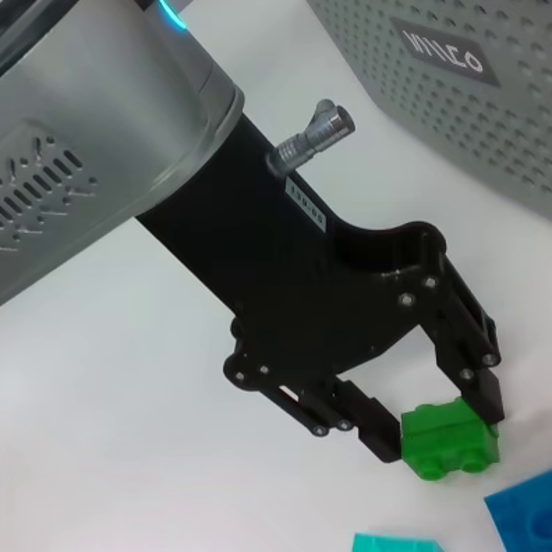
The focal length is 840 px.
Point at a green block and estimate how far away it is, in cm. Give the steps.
Pixel: (448, 439)
Edge pixels: (404, 447), (495, 430)
Apparent size = √((495 − 404)² + (447 − 430)²) = 93 px
Physical size ≈ 3.2 cm
Depth = focal length × physical size ÷ apparent size = 840 × 3.2 ÷ 93 = 28.9 cm
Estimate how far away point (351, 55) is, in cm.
41.3
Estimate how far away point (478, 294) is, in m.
0.356
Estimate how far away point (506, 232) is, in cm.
36.8
